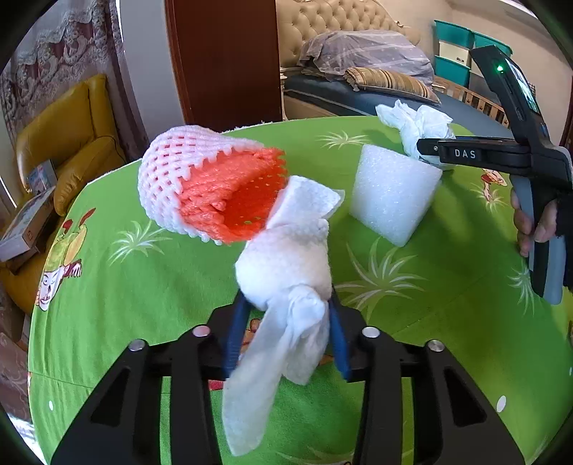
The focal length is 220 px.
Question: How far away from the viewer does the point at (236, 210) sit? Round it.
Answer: I'd estimate 11 centimeters.

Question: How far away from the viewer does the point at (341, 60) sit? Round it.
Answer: I'd estimate 110 centimeters.

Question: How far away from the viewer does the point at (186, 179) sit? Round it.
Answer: I'd estimate 11 centimeters.

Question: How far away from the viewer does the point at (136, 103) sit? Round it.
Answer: I'd estimate 93 centimeters.

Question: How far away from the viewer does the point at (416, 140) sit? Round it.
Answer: I'd estimate 20 centimeters.

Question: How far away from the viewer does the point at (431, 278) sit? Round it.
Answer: I'd estimate 13 centimeters.

